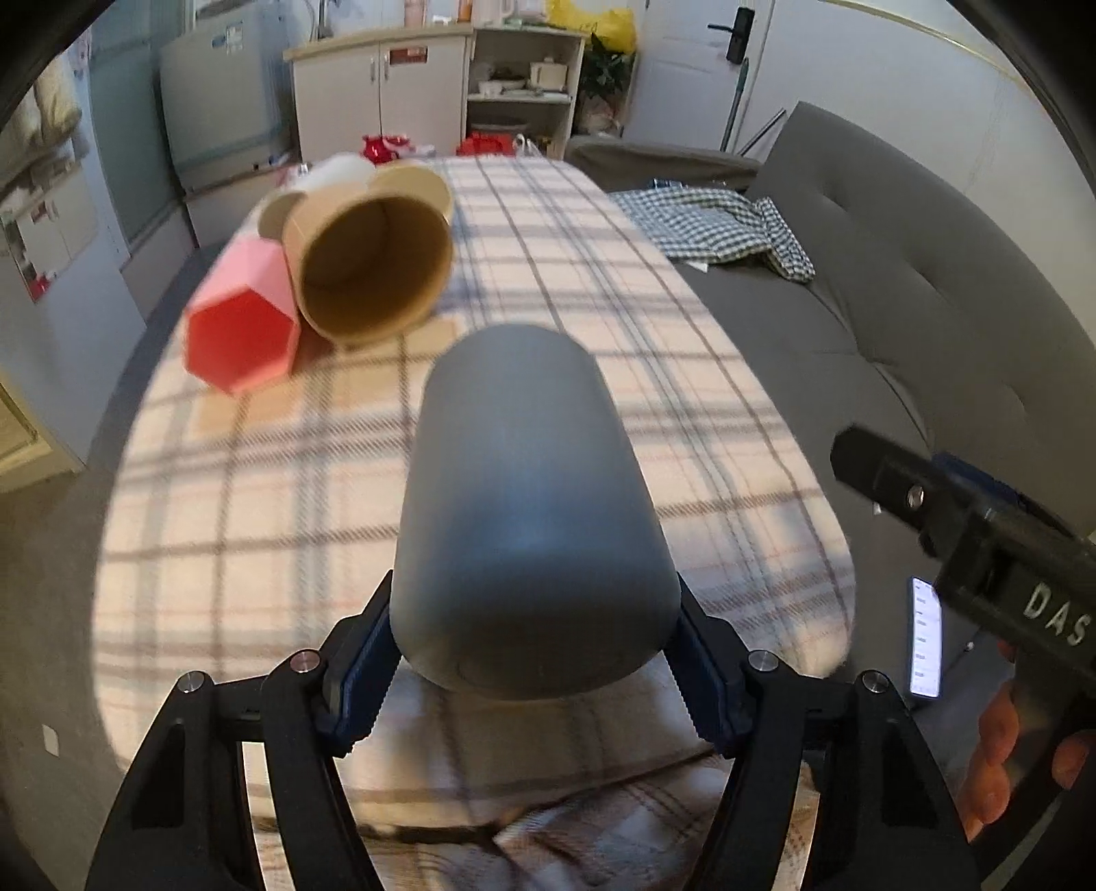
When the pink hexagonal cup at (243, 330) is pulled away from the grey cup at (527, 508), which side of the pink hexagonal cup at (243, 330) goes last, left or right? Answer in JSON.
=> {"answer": "right"}
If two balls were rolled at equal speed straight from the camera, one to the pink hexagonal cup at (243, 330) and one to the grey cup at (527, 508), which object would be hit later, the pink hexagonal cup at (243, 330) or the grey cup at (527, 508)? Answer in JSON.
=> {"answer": "the pink hexagonal cup"}
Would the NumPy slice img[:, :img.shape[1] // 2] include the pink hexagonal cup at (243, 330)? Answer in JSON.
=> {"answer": "yes"}
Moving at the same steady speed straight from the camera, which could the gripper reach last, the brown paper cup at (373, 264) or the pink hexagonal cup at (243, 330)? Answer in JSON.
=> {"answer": "the brown paper cup"}
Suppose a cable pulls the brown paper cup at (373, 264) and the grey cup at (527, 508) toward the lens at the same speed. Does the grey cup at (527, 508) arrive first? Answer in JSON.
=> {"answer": "yes"}
